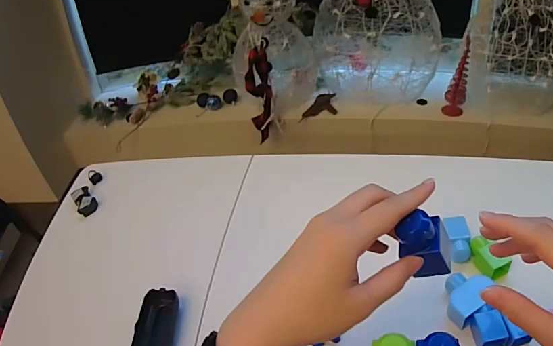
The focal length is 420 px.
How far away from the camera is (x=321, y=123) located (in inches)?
54.59

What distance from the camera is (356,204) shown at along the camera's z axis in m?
0.276

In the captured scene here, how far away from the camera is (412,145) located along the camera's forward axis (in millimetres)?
1304

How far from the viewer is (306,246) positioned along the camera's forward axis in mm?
262

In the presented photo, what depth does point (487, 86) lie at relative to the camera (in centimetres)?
123.3

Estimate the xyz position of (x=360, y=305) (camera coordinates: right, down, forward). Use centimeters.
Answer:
(5.0, 8.2, 24.6)

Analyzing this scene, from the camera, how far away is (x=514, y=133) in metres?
1.203

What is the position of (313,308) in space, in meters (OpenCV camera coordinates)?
(0.021, 0.081, 0.244)

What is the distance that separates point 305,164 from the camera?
689mm

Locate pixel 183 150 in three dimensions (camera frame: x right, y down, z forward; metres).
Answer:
(-0.320, -0.080, 1.387)

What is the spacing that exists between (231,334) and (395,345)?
0.355 ft

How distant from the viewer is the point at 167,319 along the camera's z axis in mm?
506

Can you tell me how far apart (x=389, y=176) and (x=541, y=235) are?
42.2 centimetres

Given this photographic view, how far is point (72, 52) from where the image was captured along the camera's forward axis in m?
1.504
